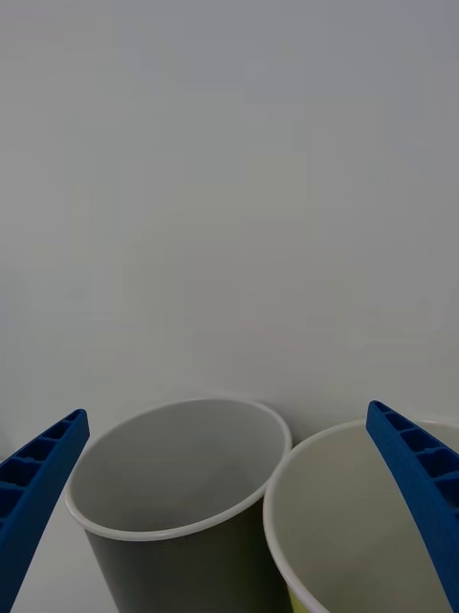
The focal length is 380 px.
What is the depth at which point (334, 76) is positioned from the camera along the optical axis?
12.14 inches

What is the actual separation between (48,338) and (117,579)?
41.0 centimetres

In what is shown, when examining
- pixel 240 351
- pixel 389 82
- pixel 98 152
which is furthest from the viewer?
pixel 98 152

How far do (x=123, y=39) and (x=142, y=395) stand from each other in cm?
42.5

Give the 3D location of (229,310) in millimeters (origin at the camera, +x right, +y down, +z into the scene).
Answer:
(2, 4, 418)

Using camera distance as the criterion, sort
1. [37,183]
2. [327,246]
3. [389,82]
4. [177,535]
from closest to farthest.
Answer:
[177,535]
[389,82]
[327,246]
[37,183]

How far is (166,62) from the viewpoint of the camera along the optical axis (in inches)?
14.91

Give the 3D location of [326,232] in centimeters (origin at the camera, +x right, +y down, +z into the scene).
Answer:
(9.0, -6.9, 34.5)

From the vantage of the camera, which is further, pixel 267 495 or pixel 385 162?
pixel 385 162

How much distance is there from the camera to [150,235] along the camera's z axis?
17.61 inches

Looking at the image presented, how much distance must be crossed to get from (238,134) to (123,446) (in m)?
0.337

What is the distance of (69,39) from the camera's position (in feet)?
1.419

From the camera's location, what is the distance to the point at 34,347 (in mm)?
631

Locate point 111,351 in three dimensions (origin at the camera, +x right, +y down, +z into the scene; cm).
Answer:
(-16.5, 6.3, 53.0)

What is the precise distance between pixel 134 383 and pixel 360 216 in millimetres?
363

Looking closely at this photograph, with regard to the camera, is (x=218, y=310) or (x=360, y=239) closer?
(x=360, y=239)

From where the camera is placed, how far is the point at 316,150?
33.1 centimetres

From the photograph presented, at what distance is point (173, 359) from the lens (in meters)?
0.474

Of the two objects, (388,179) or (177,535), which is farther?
(388,179)

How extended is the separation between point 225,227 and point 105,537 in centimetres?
29.4

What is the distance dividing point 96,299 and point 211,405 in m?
0.230

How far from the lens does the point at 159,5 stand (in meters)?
0.367

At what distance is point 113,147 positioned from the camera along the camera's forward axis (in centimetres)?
44.3
